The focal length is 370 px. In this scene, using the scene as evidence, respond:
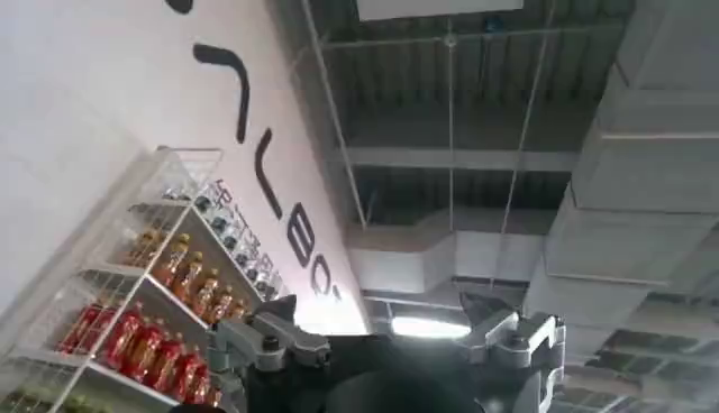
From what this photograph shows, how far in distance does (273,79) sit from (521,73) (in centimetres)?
61.5

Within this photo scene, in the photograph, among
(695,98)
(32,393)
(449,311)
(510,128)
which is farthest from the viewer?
(449,311)

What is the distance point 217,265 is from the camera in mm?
354

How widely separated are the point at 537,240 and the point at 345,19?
775 millimetres

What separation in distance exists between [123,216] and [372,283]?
0.947 meters

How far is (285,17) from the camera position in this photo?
614 mm

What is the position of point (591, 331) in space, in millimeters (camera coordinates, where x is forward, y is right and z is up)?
(1125, 758, -395)

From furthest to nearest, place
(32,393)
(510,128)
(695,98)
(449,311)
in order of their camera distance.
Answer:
(449,311), (510,128), (695,98), (32,393)

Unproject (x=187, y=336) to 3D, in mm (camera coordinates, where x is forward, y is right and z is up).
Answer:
(338, -151, -122)

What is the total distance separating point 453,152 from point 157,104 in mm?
653

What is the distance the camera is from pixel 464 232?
1.074 meters

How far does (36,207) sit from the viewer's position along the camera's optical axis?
0.270m

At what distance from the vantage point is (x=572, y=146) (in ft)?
2.576

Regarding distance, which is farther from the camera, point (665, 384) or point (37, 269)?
point (665, 384)

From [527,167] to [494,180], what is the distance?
0.282 m

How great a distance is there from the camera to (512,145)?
0.828 m

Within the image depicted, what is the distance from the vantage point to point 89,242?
0.302 m

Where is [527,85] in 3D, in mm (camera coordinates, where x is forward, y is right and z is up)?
(887, 438, 292)

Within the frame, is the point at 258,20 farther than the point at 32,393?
Yes

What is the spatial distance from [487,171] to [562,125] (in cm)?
27.5

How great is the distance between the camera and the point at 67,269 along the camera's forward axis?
286 mm

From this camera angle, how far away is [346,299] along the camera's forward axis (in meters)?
1.095

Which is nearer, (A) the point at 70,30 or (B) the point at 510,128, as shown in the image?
(A) the point at 70,30
